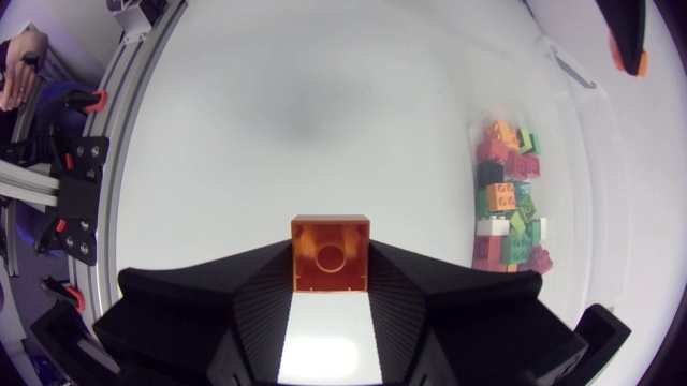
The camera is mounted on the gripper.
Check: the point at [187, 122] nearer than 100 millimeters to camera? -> No
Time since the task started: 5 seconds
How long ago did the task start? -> 5 seconds ago.
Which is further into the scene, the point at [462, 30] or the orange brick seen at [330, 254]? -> point at [462, 30]
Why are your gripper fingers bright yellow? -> They aren't yellow; they're black.
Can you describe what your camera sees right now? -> I'm looking at a pale work surface with my dark gripper fingers at the bottom, holding an orange, box-like block between them. On the right, a bin holds a pile of colourful toy bricks. Metal rails run along the left side, with part of a person's hand visible near the top left corner.
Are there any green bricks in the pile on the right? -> Yes, there are green bricks there.
